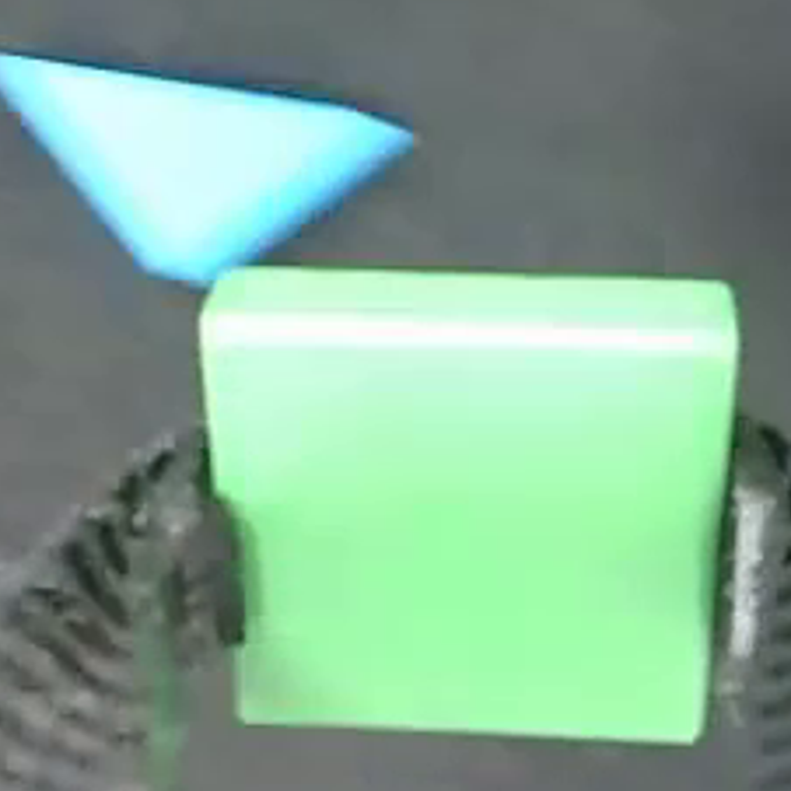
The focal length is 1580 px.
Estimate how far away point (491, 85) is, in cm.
21.5
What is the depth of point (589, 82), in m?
0.217
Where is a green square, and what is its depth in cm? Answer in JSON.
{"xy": [467, 526], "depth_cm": 12.0}
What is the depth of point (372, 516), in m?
0.121
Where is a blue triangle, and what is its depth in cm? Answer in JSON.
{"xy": [194, 155], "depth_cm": 20.4}
